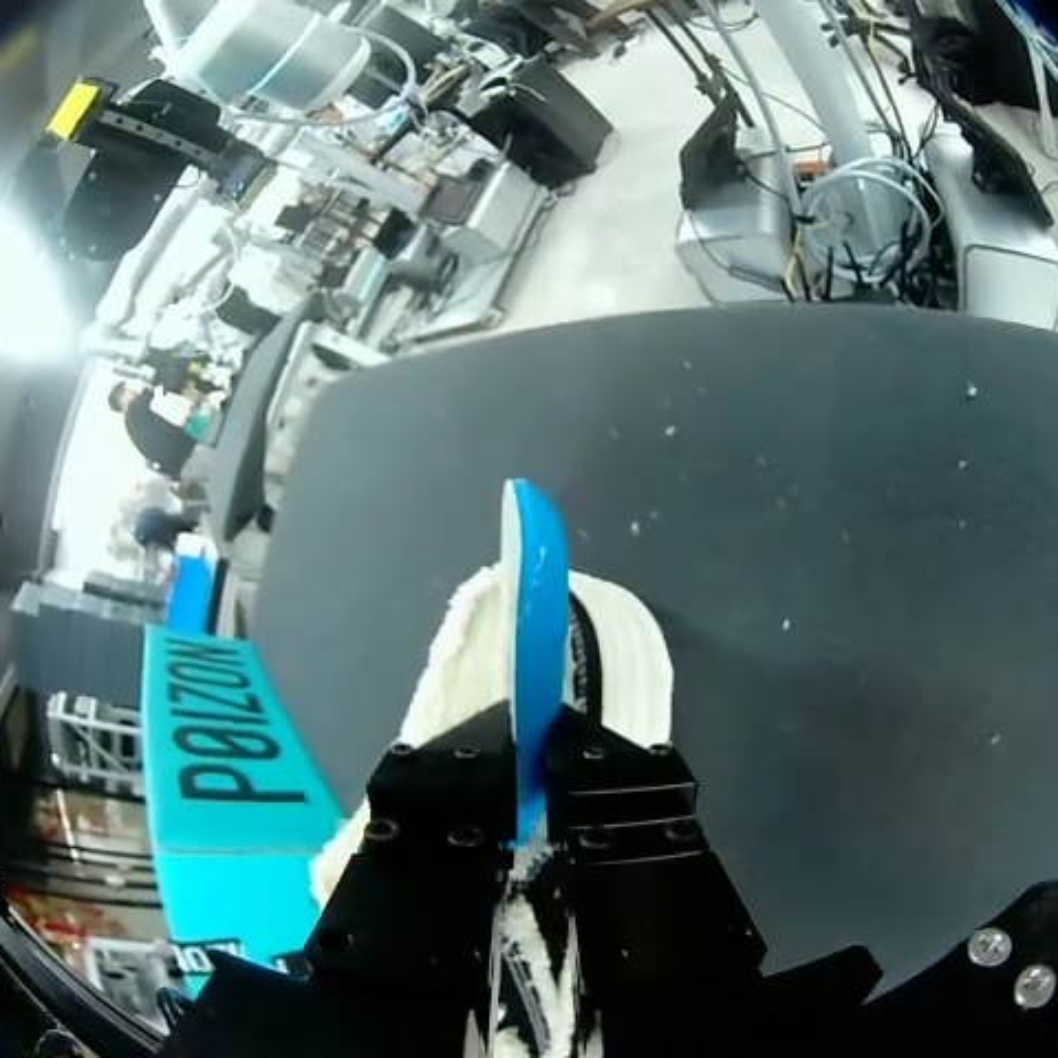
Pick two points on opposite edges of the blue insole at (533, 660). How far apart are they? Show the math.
Physical size ≈ 1.3 cm
Edge pixels: (511, 662), (566, 659)
Size in pixels = √((566 − 511)² + (662 − 659)²) = 55 px
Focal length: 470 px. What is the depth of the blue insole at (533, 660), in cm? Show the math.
Depth = focal length × physical size / size in pixels = 470 × 1.3 / 55 = 11.1 cm
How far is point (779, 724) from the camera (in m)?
0.129
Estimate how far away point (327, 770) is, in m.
0.328
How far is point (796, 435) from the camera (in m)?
0.146
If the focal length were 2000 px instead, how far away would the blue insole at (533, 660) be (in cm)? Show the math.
Depth = focal length × physical size / size in pixels = 2000 × 1.3 / 55 = 47.3 cm
